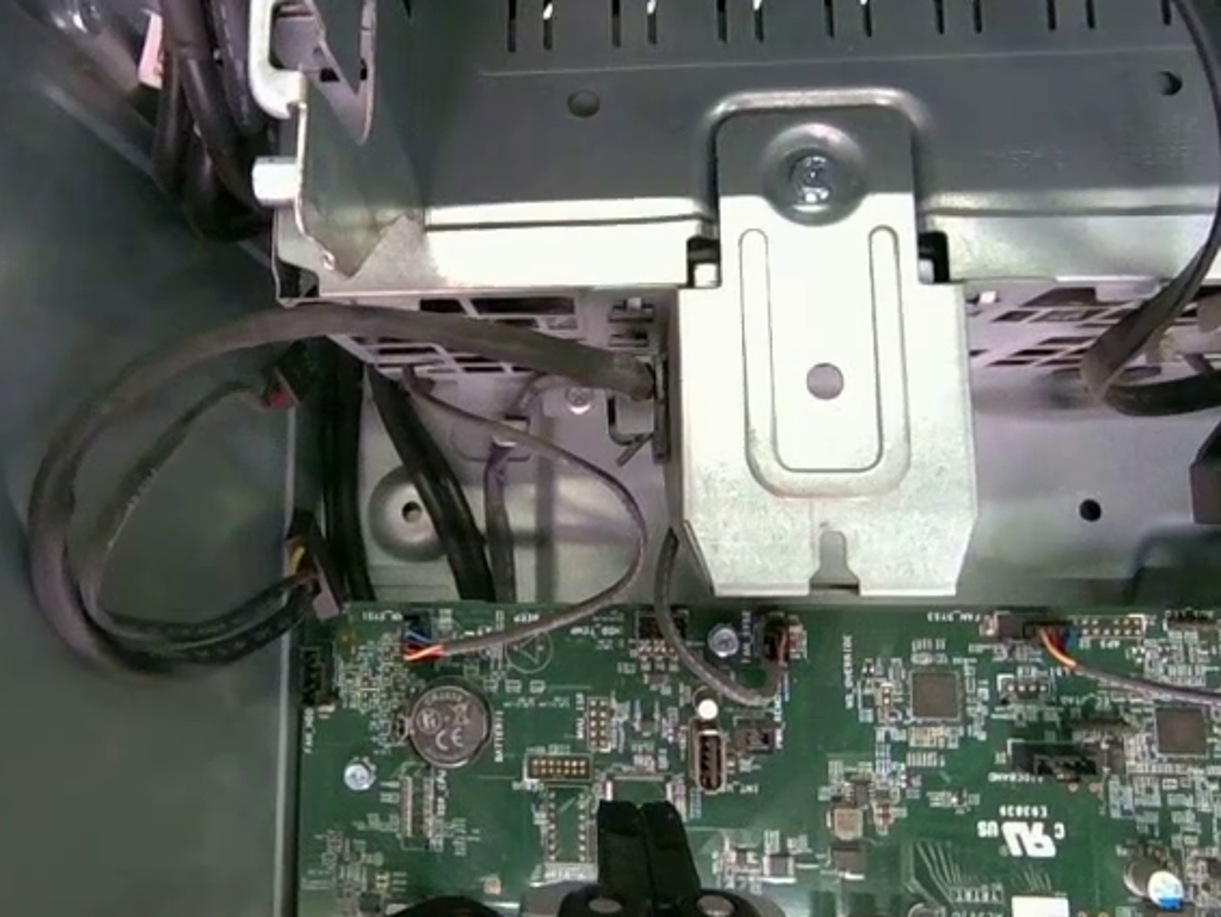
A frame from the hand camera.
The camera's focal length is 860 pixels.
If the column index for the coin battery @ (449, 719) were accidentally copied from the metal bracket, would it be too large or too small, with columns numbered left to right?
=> too large
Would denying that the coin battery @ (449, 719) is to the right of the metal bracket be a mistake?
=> no
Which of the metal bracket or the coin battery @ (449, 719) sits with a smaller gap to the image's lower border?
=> the coin battery
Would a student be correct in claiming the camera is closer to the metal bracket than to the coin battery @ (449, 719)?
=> yes
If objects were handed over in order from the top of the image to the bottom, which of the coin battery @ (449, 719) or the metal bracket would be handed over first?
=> the metal bracket
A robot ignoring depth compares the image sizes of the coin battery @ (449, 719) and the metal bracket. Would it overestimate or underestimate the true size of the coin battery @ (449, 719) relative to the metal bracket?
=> underestimate
